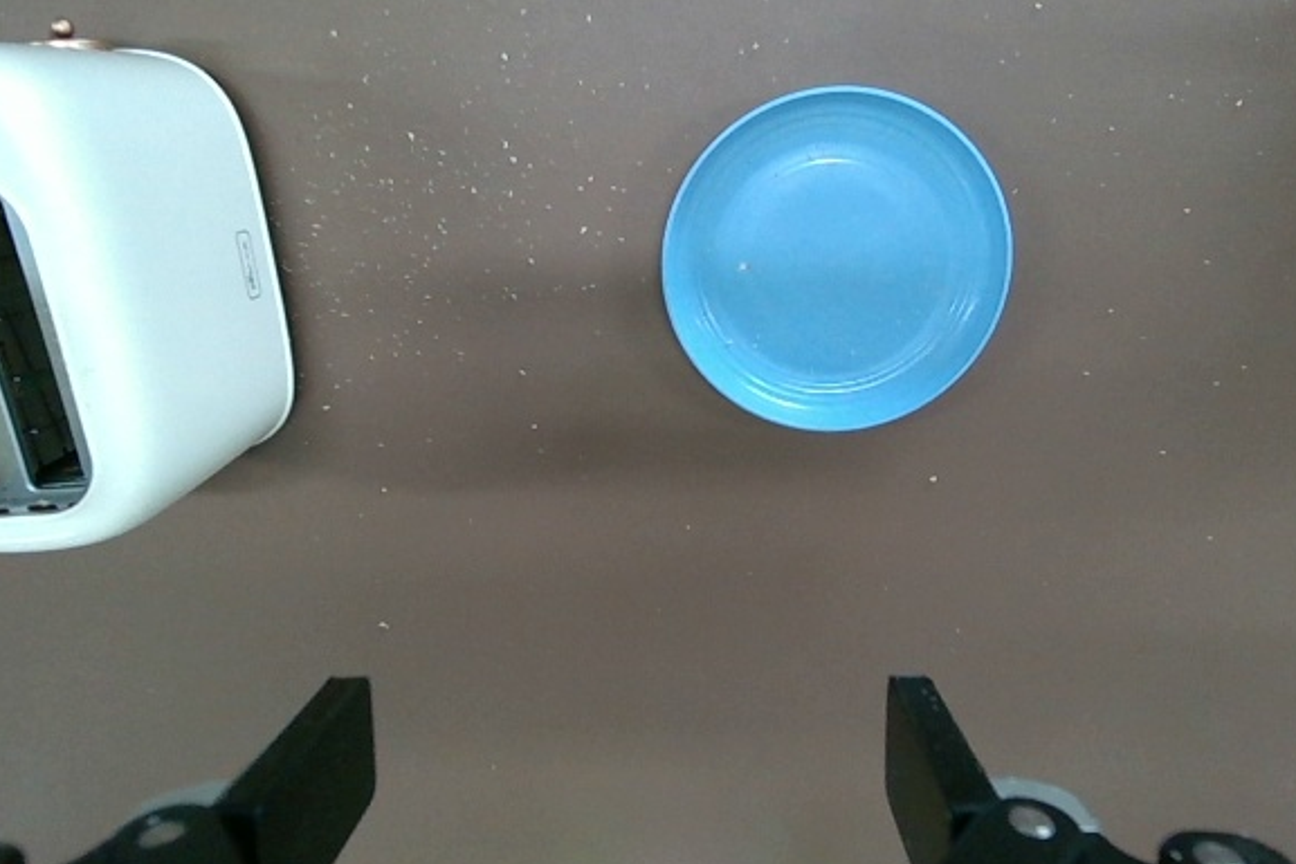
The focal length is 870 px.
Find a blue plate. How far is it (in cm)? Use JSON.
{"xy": [838, 254], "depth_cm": 50.7}
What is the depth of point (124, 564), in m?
0.579
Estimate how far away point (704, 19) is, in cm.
47.9
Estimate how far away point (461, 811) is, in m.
0.638
